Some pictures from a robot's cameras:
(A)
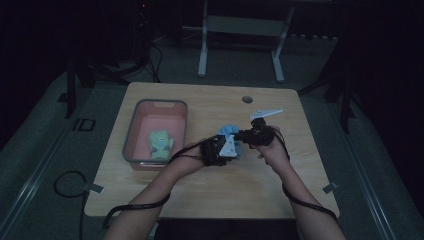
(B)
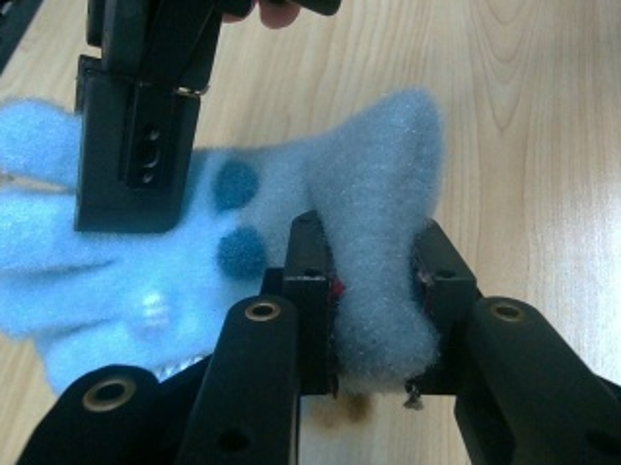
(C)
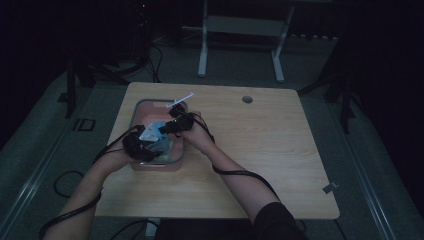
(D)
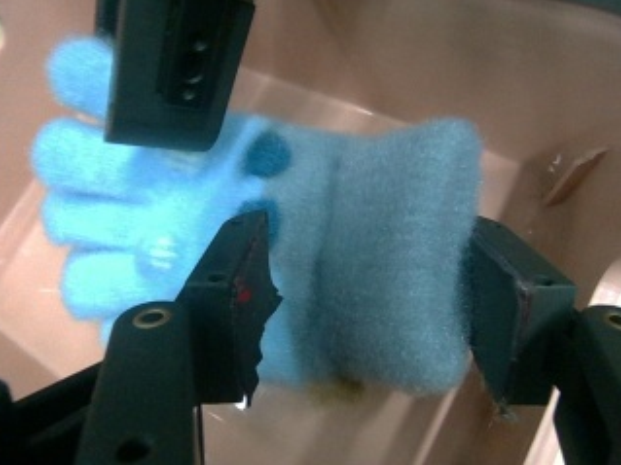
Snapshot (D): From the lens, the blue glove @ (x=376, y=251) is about 90mm away.
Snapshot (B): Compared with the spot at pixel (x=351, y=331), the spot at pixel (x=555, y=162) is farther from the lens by 116mm.
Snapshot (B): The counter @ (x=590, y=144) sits 194mm from the camera.
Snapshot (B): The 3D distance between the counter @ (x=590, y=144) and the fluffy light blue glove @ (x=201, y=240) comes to 186mm.
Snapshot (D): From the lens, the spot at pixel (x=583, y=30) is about 105mm away.
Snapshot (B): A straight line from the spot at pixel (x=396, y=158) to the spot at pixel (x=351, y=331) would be 39mm long.
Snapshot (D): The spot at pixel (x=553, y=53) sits 116mm from the camera.
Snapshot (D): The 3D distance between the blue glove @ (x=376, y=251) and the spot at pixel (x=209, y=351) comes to 40mm.
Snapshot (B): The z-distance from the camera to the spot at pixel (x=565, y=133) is 200mm.
